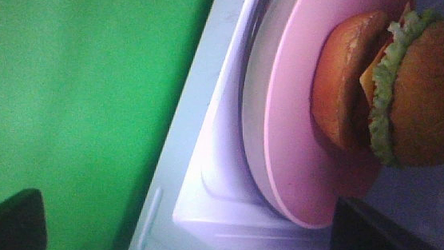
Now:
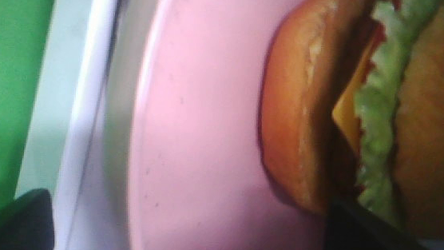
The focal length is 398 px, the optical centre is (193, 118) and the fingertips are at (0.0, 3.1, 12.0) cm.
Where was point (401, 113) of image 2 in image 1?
[397, 81]
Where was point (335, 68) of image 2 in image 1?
[363, 57]
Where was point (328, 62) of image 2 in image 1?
[359, 53]
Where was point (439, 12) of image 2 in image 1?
[425, 31]
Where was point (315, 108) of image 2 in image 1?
[349, 78]
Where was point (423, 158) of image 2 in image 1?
[407, 105]
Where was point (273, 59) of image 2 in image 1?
[326, 48]
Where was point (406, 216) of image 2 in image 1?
[395, 143]
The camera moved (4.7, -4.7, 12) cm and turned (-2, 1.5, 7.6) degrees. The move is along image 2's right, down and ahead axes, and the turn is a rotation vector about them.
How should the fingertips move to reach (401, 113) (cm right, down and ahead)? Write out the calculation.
Same point in image 1: (397, 81)
Lens distortion: small
Corrected for the turn = (397, 81) rotated by (2, -1.5, -7.6) degrees = (378, 42)
Disparity in y = 42 - 113 = -71 px
Pixels from centre = 42 - 118 = -76 px
Depth = (focal length · move down - pixels from centre · move ahead) / disparity = (398 · (-4.7) - (-76) · 12) / (-71) = (-1870.6 - (-912)) / (-71) = -958.6 / (-71) = 13.5 cm
Right of the camera = (x - centre x) · depth / focal length = (401 - 193) · 13.5 / 398 = 7.1 cm
Down from the camera = (y - centre y) · depth / focal length = (113 - 118) · 13.5 / 398 = -0.2 cm
Offset = (right, down, depth) - fingertips = (7.1, -0.2, 13.5) - (0.0, 3.1, 12.0) = (7.1, -3.3, 1.5) cm
Would closing now pinch that exact spot? no
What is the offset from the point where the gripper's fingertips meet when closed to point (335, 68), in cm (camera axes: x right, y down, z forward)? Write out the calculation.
Same point in image 1: (363, 57)
Lens distortion: small
Corrected for the turn = (363, 57) rotated by (2, -1.5, -7.6) degrees = (342, 22)
Disparity in y = 22 - 68 = -46 px
Pixels from centre = 22 - 118 = -96 px
Depth = (focal length · move down - pixels from centre · move ahead) / disparity = (398 · (-4.7) - (-96) · 12) / (-46) = (-1870.6 - (-1152)) / (-46) = -718.6 / (-46) = 15.6 cm
Right of the camera = (x - centre x) · depth / focal length = (335 - 193) · 15.6 / 398 = 5.6 cm
Down from the camera = (y - centre y) · depth / focal length = (68 - 118) · 15.6 / 398 = -2.0 cm
Offset = (right, down, depth) - fingertips = (5.6, -2.0, 15.6) - (0.0, 3.1, 12.0) = (5.6, -5.1, 3.6) cm
Would closing now pinch that exact spot? no
